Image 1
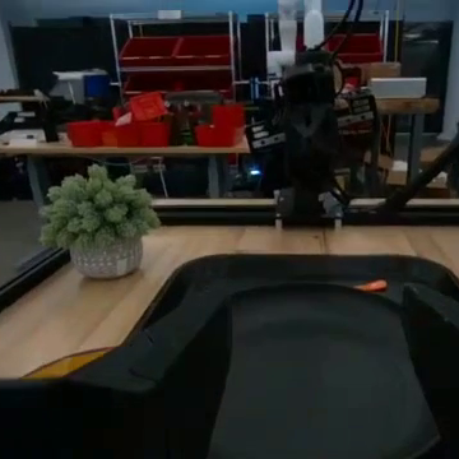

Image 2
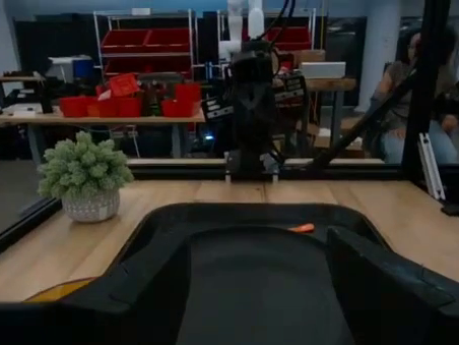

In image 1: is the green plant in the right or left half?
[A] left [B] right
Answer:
A
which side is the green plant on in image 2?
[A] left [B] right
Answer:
A
